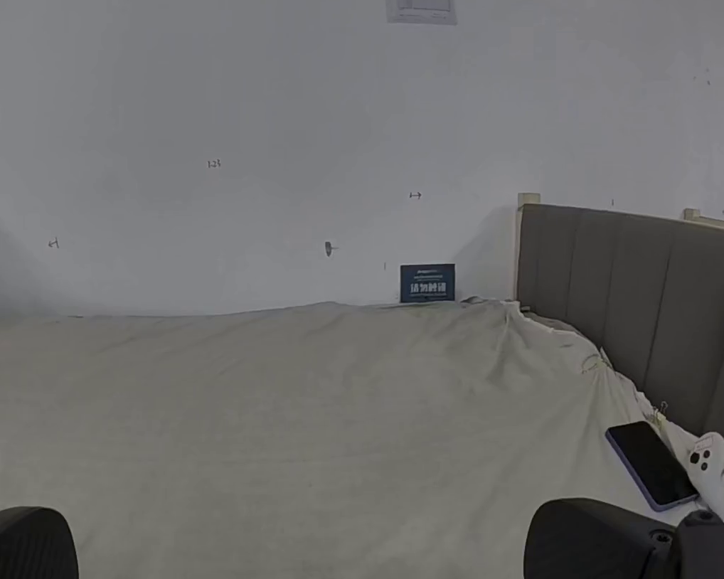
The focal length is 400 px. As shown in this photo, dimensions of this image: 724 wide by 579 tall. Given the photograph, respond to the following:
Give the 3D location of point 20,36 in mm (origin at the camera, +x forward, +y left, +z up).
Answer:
(946, 1233, 994)

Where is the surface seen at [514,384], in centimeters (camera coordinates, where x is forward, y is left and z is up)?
(67.1, -27.1, -16.2)

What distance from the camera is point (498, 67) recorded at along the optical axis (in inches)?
45.14

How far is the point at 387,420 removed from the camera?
58.8 cm

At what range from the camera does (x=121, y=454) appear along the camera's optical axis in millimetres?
472

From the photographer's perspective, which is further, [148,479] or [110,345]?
[110,345]

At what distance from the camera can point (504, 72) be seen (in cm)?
115.1

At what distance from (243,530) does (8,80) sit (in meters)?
1.703

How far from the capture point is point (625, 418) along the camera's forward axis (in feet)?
1.735

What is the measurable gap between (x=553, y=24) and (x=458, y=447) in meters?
1.384

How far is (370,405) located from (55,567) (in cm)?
59.7

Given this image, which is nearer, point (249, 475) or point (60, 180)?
point (249, 475)

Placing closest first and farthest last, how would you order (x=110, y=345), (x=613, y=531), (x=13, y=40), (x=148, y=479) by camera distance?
(x=613, y=531) → (x=148, y=479) → (x=110, y=345) → (x=13, y=40)

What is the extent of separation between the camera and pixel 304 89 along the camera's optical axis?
1124 mm

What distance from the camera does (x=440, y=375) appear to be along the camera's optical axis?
2.372 feet

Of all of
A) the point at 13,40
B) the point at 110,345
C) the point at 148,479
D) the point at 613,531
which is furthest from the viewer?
the point at 13,40

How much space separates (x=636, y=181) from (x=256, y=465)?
153.5 centimetres

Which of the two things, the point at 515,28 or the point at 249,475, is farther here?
the point at 515,28

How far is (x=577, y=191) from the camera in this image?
49.37 inches

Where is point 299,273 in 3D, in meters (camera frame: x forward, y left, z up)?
(1.246, 0.195, 0.051)

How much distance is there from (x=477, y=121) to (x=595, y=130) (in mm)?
456

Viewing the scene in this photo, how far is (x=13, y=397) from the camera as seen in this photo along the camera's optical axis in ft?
1.874

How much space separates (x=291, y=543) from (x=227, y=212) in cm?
102.8
